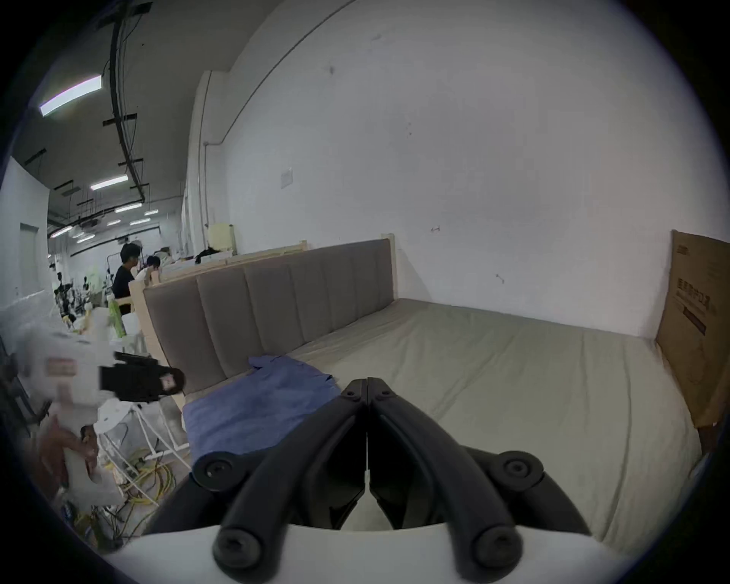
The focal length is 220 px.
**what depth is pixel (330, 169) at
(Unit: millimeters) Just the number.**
1439

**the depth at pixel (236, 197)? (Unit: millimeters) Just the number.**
3055

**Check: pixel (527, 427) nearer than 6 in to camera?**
No

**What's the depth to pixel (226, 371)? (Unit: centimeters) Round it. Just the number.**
59

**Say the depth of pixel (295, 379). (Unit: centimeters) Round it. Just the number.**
59

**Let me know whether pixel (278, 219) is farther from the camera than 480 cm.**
No

